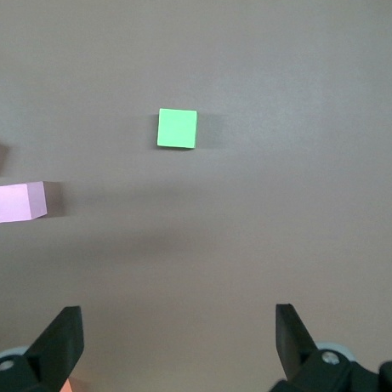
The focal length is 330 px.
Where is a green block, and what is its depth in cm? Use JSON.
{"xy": [176, 128], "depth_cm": 53.9}
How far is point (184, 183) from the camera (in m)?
0.61
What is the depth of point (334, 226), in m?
0.62
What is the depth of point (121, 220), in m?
0.62
